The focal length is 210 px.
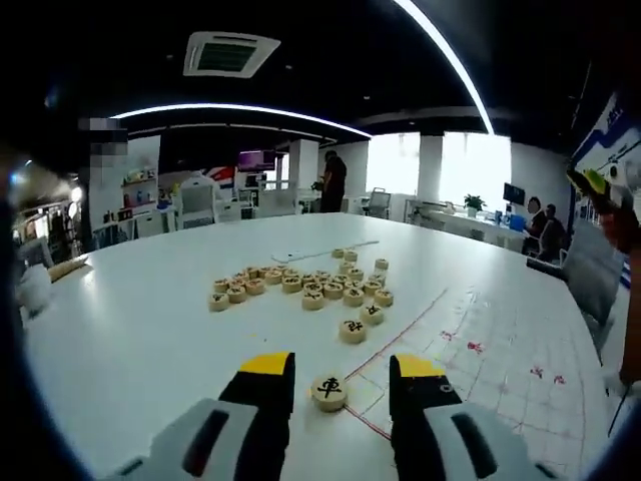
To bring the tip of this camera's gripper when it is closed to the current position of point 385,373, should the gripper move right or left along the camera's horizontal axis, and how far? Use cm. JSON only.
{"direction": "right", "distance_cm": 4.5}

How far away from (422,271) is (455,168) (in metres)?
4.995

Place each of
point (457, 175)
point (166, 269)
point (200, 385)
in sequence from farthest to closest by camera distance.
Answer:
point (457, 175) > point (166, 269) > point (200, 385)

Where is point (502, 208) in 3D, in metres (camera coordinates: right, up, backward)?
(3.622, 1.090, -3.425)

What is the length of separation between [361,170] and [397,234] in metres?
5.810

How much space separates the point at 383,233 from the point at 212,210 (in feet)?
7.379

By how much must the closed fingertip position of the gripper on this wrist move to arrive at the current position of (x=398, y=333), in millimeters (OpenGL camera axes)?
(71, -29, -87)

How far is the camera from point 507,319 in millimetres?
217

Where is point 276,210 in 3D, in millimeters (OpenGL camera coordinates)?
(-788, 656, -2750)

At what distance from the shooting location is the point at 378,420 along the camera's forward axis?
0.372 feet

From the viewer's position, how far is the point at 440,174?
4355 mm

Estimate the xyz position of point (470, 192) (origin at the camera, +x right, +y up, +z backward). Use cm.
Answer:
(306.1, 150.2, -390.9)

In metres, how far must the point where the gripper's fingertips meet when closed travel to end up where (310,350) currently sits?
0.072

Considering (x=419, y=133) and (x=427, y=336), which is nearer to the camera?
(x=427, y=336)

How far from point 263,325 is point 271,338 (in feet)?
0.085

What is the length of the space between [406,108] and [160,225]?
531.7cm

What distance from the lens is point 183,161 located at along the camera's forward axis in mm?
4011

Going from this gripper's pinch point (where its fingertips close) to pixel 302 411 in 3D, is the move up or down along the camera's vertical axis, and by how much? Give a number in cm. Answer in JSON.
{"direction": "down", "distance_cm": 5.7}

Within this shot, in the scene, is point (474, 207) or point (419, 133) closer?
point (474, 207)

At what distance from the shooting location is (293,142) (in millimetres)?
5913

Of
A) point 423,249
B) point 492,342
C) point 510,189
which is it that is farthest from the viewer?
point 510,189

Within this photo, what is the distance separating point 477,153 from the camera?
3557mm

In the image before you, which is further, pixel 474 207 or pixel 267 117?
pixel 267 117

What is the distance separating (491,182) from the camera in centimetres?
348.1

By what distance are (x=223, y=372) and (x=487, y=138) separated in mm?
5478

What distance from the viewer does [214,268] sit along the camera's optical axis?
363 mm

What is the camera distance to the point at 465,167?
3.861 metres
